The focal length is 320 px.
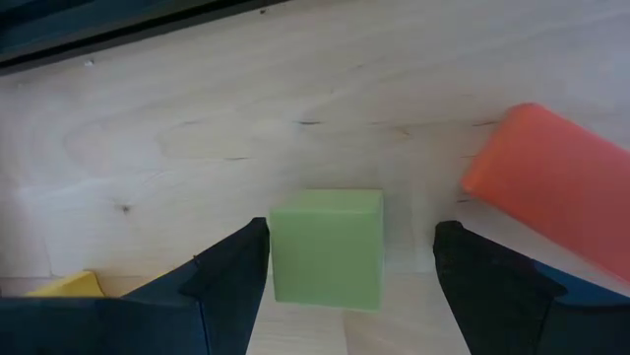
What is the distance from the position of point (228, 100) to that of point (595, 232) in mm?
122

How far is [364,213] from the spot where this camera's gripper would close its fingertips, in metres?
0.026

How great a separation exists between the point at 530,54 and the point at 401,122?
42mm

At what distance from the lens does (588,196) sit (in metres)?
0.085

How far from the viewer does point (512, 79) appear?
3.80 inches

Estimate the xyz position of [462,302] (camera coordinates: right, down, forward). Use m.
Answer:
(0.038, 0.032, 0.082)

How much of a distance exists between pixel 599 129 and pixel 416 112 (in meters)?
0.052

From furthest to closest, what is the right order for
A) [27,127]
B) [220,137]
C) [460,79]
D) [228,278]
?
[27,127] > [220,137] > [460,79] > [228,278]

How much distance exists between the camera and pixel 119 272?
0.140m

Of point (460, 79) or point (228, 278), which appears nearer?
point (228, 278)

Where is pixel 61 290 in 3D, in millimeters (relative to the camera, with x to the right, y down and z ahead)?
(-111, 48, 137)

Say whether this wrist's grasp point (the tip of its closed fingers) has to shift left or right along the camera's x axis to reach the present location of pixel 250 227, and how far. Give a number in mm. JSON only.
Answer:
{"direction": "left", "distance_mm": 31}

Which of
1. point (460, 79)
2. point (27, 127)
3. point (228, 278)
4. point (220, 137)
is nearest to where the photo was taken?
point (228, 278)

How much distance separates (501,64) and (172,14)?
0.112 m

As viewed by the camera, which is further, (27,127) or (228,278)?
(27,127)

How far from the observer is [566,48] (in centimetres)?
9.2

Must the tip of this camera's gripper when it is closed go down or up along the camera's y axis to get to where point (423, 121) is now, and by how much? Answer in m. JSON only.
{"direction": "up", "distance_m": 0.038}

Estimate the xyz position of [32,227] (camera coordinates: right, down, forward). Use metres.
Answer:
(-0.134, 0.022, 0.148)

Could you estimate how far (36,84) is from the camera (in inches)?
5.42

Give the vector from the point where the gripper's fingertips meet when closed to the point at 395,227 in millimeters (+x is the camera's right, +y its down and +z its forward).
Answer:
(17, -3, 0)

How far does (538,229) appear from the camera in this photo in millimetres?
90

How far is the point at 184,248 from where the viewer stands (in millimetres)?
131

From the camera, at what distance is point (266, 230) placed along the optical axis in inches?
3.96

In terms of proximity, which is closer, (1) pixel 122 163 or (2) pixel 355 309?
(2) pixel 355 309

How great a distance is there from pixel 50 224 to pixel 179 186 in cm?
7.2

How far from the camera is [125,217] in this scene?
13.5 centimetres

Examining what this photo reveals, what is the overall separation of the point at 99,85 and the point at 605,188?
17.8 cm
